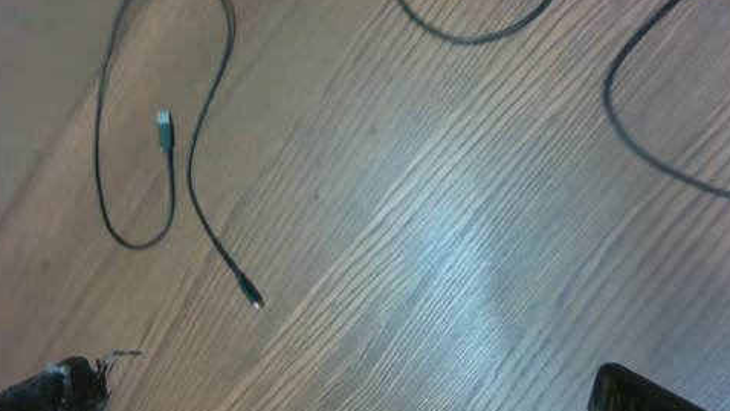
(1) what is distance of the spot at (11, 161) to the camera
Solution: approx. 57.3 centimetres
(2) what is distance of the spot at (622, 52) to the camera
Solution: approx. 40.6 centimetres
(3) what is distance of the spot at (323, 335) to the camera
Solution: approx. 46.2 centimetres
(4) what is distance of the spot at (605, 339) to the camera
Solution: approx. 38.9 centimetres
